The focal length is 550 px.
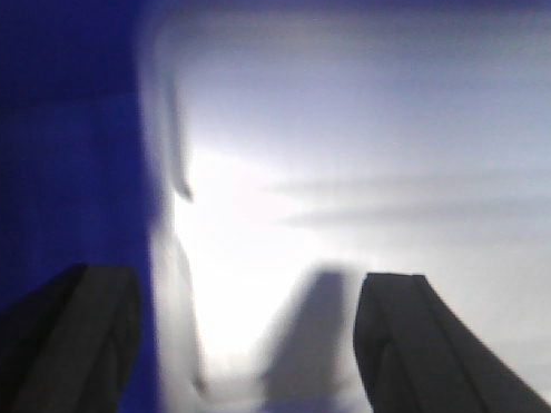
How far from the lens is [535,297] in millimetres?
209

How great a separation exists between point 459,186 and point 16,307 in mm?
160

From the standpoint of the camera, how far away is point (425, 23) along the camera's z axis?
0.198 metres

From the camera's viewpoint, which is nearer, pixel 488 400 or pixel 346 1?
pixel 488 400

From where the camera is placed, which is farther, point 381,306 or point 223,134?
point 223,134

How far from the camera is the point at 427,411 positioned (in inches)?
3.06

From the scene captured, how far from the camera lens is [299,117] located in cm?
19.1

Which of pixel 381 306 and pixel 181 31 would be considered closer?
pixel 381 306

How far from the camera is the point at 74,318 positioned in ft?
0.298

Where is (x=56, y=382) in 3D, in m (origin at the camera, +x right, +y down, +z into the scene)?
(-0.031, 0.025, 0.077)

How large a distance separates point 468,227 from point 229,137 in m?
0.092

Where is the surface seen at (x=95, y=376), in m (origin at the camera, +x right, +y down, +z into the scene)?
(-0.028, 0.026, 0.085)

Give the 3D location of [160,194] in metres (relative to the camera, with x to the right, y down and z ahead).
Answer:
(-0.040, -0.004, 0.192)

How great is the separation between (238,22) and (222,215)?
0.065 metres

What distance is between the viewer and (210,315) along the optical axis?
18.5 centimetres

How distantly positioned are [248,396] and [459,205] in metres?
0.101

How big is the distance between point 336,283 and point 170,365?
6.4cm

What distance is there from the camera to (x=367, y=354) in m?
0.109

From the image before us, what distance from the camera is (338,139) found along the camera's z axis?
19.5 cm

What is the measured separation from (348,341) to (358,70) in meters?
0.094

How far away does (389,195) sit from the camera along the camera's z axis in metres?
0.199
